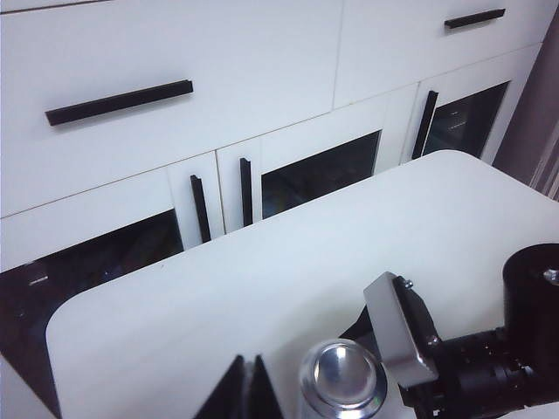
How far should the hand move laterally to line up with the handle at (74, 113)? Left by 195 mm.
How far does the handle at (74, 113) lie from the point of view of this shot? Approximately 378 mm.
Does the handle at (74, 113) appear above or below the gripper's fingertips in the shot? Above.
